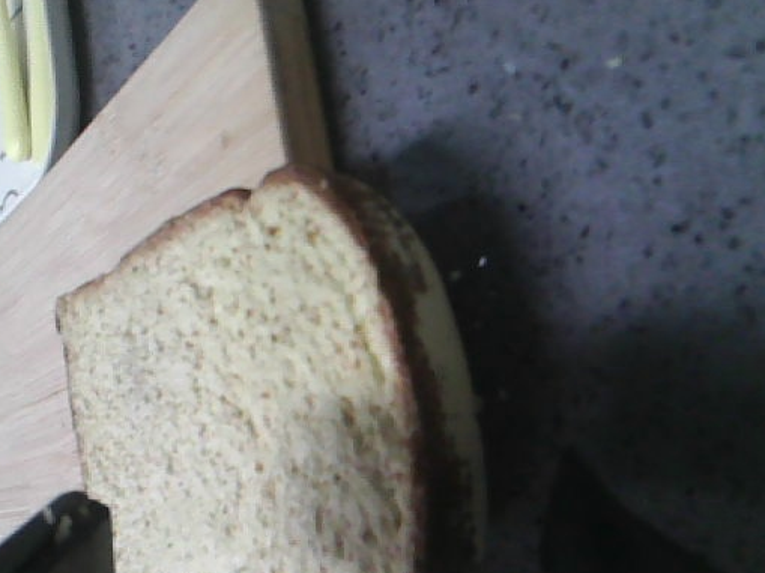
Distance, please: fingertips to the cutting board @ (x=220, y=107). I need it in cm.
12.7cm.
